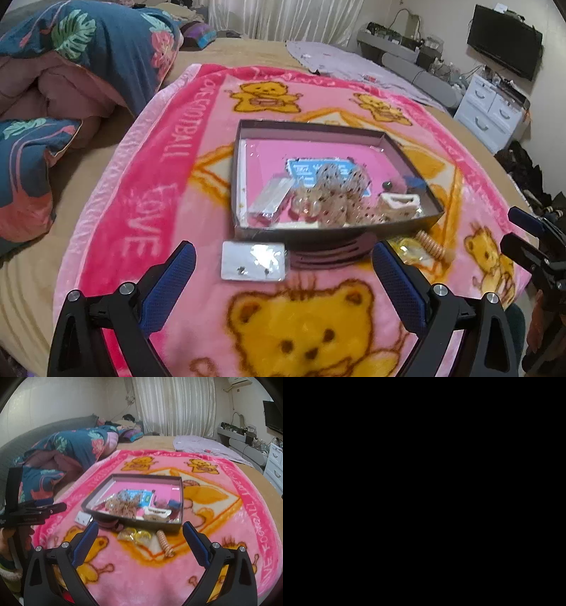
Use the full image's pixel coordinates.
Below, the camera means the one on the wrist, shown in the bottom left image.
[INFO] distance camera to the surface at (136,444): 112cm
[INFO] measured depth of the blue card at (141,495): 33cm
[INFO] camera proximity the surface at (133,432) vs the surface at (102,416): The surface at (133,432)
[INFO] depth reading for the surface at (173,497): 36cm
